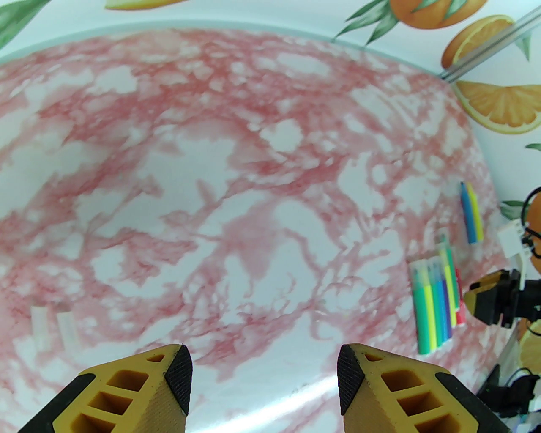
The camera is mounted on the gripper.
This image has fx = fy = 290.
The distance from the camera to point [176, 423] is 7.0 cm.
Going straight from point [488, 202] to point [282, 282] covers 56.2 cm.
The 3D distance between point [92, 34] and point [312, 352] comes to 43.5 cm.
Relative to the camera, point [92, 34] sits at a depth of 23.9 cm.
